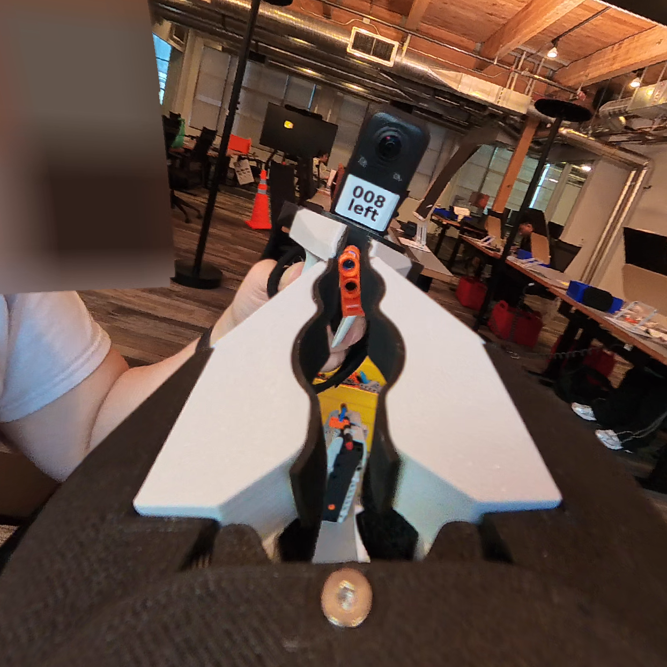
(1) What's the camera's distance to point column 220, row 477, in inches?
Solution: 2.8 in
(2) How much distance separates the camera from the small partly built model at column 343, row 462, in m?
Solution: 0.484 m
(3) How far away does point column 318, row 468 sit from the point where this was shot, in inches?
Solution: 3.2 in
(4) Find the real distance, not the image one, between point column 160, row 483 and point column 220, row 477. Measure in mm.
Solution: 9 mm
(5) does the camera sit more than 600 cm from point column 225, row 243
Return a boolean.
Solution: False
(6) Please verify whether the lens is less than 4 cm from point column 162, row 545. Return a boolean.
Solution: False
